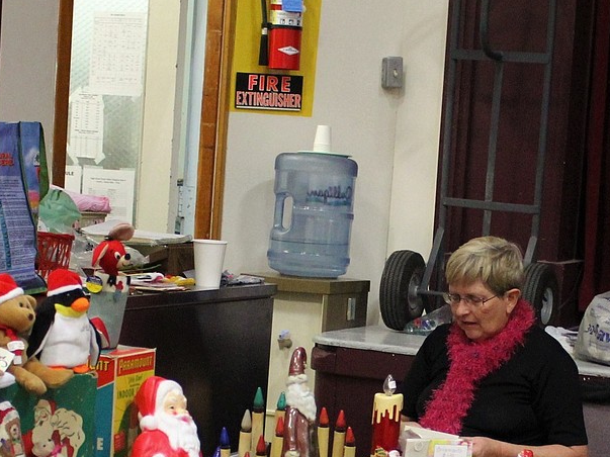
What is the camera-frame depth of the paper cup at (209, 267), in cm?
439.5
